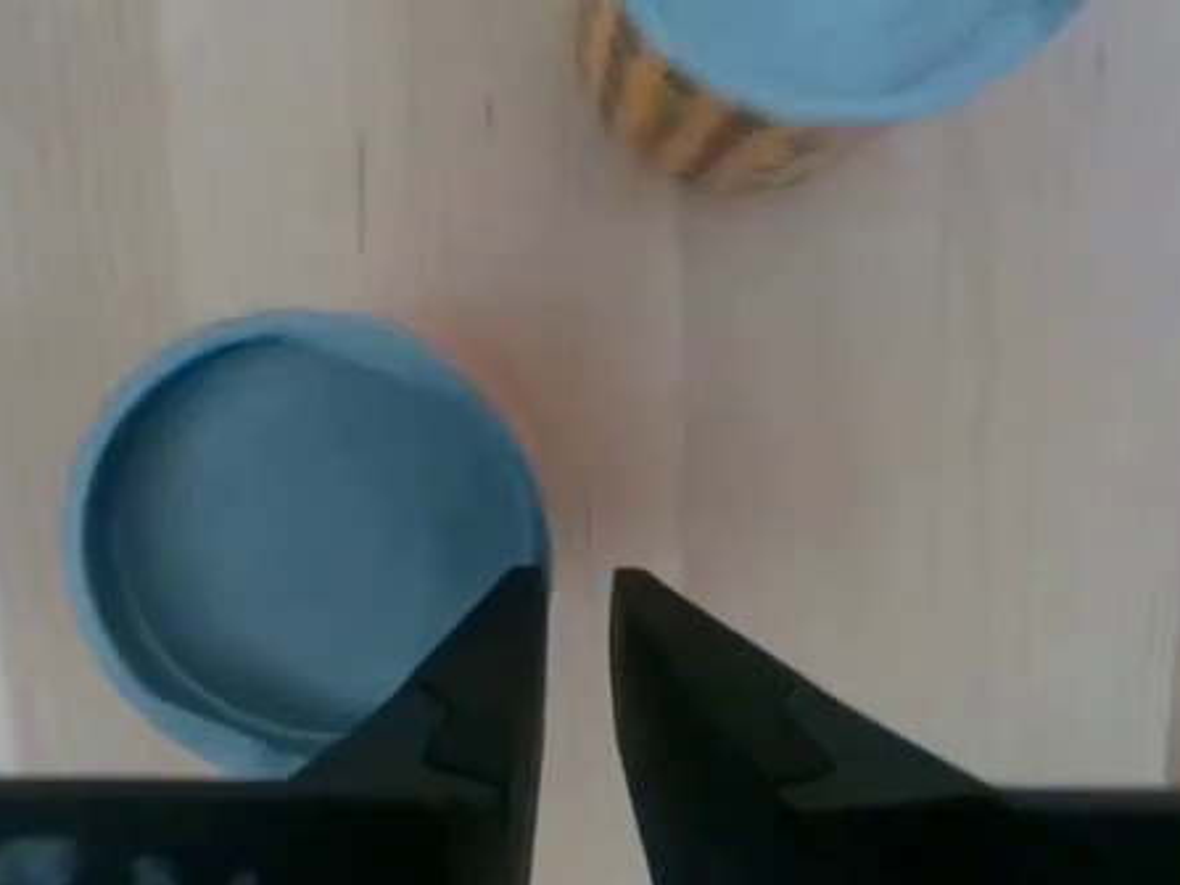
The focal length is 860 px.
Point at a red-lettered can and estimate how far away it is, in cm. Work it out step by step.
Pixel: (289, 529)
Edges: (107, 672), (450, 370)
Apparent span = sqrt((450 - 107)^2 + (672 - 370)^2) = 457 px
Physical span ≈ 6.3 cm
Depth = focal length * physical span / apparent span = 860 * 6.3 / 457 = 11.9 cm
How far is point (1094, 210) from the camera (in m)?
0.15
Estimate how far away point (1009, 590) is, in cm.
15.9
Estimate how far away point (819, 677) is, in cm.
16.4
